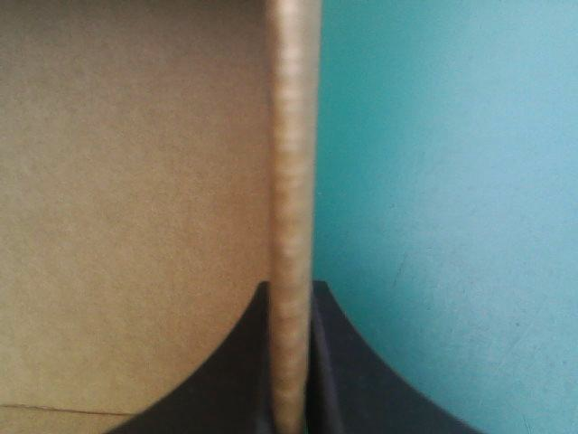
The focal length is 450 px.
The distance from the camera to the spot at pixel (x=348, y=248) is 343 millimetres.
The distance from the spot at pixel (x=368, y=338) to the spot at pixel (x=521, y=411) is 99 millimetres.
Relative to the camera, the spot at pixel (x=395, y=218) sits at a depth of 340 millimetres.
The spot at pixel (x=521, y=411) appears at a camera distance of 270 millimetres.
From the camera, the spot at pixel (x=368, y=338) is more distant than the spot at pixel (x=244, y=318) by 217 millimetres.
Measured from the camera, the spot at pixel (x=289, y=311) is 78 millimetres away.
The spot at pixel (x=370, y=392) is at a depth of 71 millimetres.
